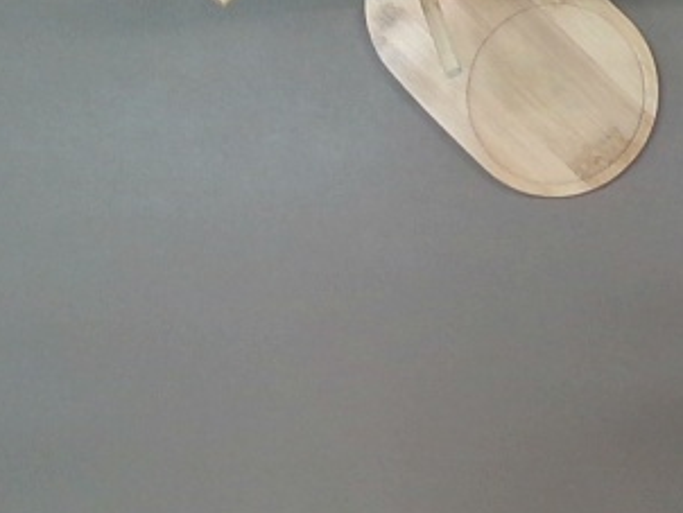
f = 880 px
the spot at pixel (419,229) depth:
0.617 meters
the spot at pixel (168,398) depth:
0.664 meters
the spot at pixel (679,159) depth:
0.576 meters
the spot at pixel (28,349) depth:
0.684 meters
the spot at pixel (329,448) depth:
0.641 meters
